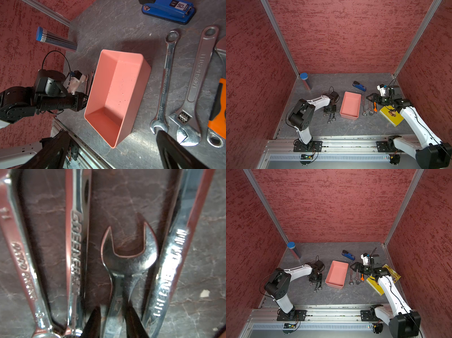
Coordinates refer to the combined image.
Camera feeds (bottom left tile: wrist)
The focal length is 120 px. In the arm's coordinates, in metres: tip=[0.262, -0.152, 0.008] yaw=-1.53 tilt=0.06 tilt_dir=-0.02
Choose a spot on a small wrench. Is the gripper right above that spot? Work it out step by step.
Small wrench: at (129, 264)
Where the gripper would land: (113, 313)
Error right in the image ≈ 0.010 m
Error up in the image ≈ 0.046 m
Image right, in the arm's axes = (cos(yaw), sin(yaw)) = (cos(-1.53), sin(-1.53)) = (0.041, -0.999)
Image up, in the arm's axes = (-sin(yaw), cos(yaw)) = (0.999, 0.041)
Move = error right · image right + error up · image up = 0.010 · (0.041, -0.999) + 0.046 · (0.999, 0.041) = (0.046, -0.008) m
Goal = tip + move = (0.262, -0.152) + (0.046, -0.008) = (0.308, -0.160) m
Distance to move = √(0.046² + (-0.008)²) = 0.047 m
Lined up (within 0.02 m)? 0.047 ≥ 0.02, so no
